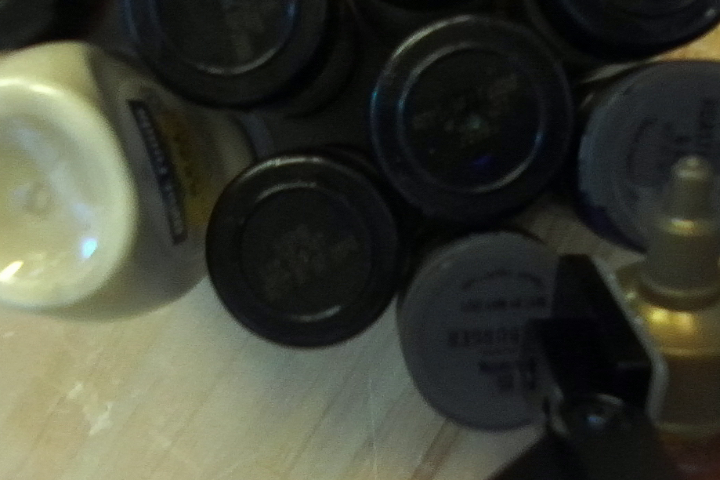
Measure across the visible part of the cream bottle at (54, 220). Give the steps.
Physical size: about 5.5 cm
Edge pixels: (11, 306), (132, 68)
Size in pixels = sqrt((132 - 11)^2 + (306 - 68)^2) = 267 px
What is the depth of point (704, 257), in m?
0.149
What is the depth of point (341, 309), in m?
0.180
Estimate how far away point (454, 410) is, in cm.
18.0
